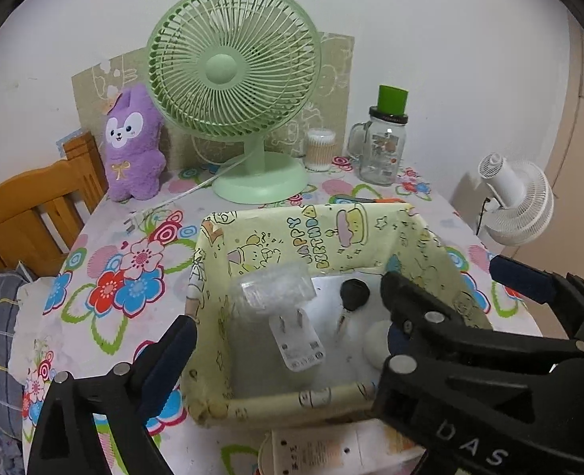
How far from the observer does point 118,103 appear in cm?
32.3

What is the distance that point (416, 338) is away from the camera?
2.66 inches

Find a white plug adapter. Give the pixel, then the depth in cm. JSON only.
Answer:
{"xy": [298, 340], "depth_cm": 15.4}

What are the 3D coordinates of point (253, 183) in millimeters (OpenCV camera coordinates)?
(-61, -88, 387)

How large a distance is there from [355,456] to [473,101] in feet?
2.64

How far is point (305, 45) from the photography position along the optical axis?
0.687 feet

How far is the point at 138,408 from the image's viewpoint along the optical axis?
53 mm

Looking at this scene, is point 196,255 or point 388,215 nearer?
point 196,255

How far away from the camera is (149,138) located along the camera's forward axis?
35.7cm

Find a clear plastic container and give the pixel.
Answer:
[274,289]

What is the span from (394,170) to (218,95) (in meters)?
0.33

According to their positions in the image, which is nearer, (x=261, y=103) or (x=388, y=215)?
(x=388, y=215)

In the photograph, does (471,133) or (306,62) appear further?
(471,133)

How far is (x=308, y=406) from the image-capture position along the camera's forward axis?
0.09m

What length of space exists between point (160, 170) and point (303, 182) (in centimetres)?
26.5

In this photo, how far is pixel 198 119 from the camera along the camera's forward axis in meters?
0.26

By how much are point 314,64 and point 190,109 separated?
15.5 cm

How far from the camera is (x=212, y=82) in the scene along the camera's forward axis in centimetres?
21.9

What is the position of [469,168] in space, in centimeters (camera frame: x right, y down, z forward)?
(58.2, -23.6, 62.9)
